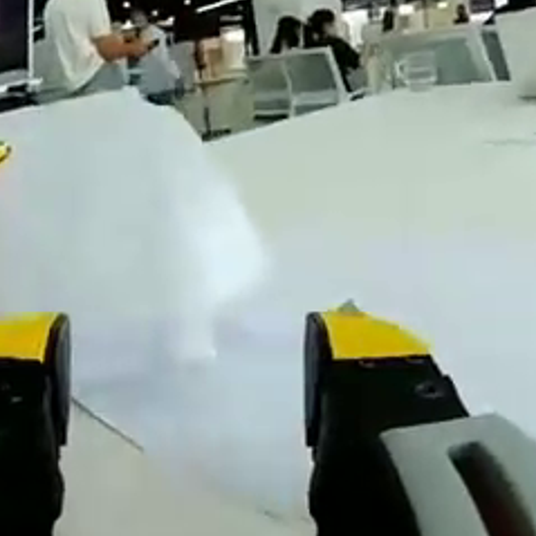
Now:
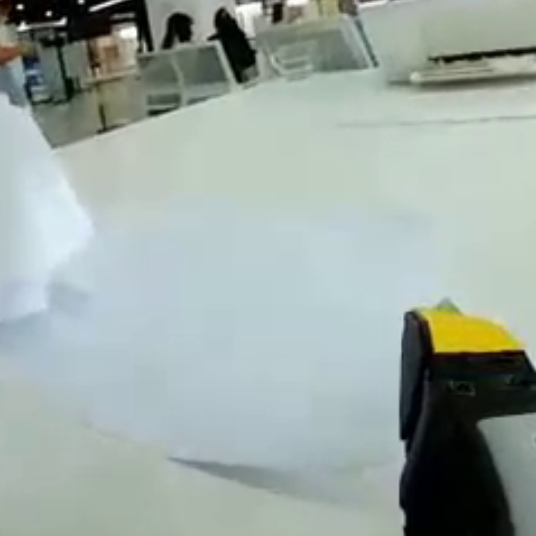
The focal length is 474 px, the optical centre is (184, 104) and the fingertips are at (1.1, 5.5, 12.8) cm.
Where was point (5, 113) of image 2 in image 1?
[138, 104]
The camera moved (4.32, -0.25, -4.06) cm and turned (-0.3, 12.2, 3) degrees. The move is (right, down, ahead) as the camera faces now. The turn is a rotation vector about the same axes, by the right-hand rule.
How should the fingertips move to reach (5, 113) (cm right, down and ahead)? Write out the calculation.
In image 1: (138, 104)
Lens distortion: too large to triangulate
Depth by eye ≈ 34.3 cm
Right of the camera ≈ -13.7 cm
Down from the camera ≈ 0.7 cm
Offset = (right, down, depth) − fingertips = (-13.7, 0.7, 34.3) − (1.1, 5.5, 12.8) = (-14.8, -4.8, 21.5) cm
Between the fingers? no
